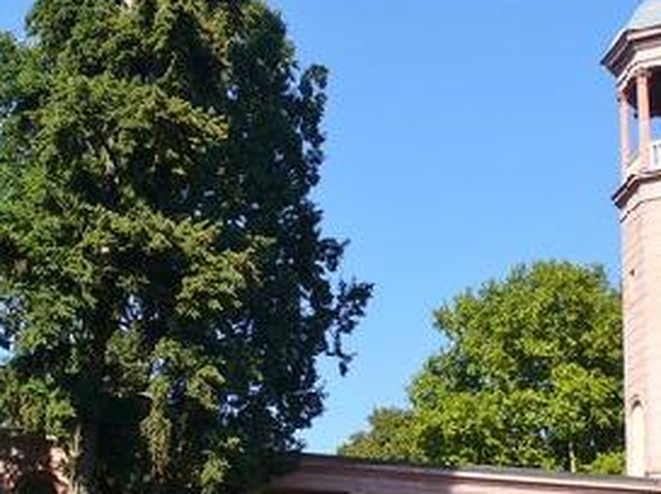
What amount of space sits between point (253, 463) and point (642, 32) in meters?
19.2

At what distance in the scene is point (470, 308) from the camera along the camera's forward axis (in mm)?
54268

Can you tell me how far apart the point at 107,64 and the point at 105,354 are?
18.9 ft

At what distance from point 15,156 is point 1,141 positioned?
68cm

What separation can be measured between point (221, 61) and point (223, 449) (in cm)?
792

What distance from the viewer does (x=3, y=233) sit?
2841 centimetres

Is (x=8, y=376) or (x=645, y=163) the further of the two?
(x=645, y=163)

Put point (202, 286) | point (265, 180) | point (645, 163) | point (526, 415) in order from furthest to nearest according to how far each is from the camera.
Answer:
point (526, 415)
point (645, 163)
point (265, 180)
point (202, 286)

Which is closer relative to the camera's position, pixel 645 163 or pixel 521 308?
pixel 645 163

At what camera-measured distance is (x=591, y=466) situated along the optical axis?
51.0 metres

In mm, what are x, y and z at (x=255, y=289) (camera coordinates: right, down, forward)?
(-1654, 939, 32298)

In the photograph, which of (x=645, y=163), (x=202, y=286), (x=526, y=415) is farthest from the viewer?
(x=526, y=415)

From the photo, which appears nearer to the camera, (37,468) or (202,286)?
(202,286)

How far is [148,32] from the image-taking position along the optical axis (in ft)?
96.0

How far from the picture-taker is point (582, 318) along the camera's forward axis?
173ft

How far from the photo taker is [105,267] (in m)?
28.0

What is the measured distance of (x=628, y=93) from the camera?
43824mm

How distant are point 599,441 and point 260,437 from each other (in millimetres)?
23181

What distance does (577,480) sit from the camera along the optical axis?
39022 millimetres

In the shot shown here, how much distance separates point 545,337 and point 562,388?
8.02ft

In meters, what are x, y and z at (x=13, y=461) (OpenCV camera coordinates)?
(-7.83, 5.30, 36.22)

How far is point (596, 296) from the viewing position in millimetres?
53086

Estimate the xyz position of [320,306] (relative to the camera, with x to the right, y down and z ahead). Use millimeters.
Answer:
(-236, 1465, 35997)
